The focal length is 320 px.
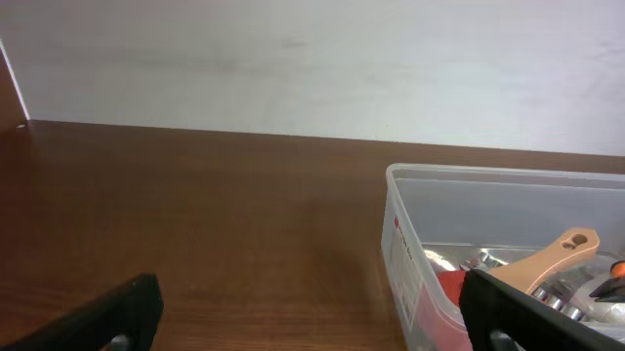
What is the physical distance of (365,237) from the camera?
382 mm

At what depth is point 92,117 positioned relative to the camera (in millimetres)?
620

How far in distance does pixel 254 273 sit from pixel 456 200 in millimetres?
227

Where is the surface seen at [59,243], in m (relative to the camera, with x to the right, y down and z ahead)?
(-0.276, 0.074, 0.343)

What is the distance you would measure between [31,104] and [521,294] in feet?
2.685

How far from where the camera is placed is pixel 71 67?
57.3cm

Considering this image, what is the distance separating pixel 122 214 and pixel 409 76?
0.504 m

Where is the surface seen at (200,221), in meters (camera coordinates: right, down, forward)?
(-0.136, 0.057, 0.390)

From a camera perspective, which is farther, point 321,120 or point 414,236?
point 321,120

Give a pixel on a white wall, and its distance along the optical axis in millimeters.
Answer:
(312,58), 559 millimeters

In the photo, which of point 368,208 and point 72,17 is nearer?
point 368,208

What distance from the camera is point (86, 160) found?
1.639 ft

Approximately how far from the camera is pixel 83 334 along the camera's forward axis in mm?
64

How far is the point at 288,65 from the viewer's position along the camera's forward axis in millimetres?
565

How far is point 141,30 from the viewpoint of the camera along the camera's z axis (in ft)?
1.769

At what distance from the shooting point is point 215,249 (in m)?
0.351

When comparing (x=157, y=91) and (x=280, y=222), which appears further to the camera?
(x=157, y=91)

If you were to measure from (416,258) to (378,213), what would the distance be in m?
0.204
